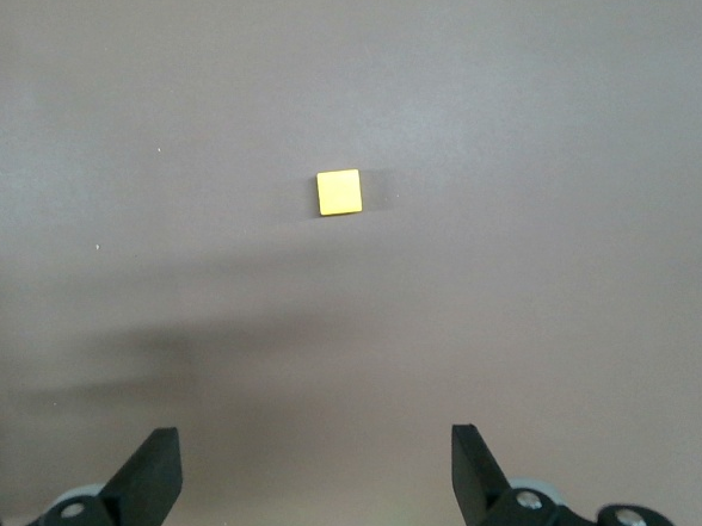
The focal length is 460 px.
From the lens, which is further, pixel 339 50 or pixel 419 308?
pixel 419 308

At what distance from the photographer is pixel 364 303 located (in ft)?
2.064

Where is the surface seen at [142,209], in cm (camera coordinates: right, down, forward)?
(-27.5, -7.1, 60.4)

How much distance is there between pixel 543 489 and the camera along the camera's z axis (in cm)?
68.0

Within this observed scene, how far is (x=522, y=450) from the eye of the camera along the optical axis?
0.669 metres

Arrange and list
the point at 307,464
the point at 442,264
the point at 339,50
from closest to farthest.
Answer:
the point at 339,50 < the point at 442,264 < the point at 307,464

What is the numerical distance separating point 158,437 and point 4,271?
2.071 feet

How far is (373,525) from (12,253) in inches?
25.30

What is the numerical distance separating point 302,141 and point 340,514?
0.544m

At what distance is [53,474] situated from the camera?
0.671 meters

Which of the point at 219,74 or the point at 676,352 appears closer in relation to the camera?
the point at 219,74

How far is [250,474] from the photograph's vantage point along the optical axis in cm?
67.3

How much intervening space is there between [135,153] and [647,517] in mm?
632

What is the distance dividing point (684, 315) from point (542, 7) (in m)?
0.453

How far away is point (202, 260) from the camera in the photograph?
617 millimetres

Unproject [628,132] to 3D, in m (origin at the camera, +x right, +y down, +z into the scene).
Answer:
(0.356, -0.167, 0.592)

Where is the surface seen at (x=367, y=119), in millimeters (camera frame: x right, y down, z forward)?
(20, -182, 587)

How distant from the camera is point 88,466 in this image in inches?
26.34

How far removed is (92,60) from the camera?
22.47 inches

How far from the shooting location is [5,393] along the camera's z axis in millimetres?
647

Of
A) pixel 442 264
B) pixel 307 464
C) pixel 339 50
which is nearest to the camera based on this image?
pixel 339 50

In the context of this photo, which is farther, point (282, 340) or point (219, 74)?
point (282, 340)

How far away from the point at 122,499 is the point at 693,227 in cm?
72.5
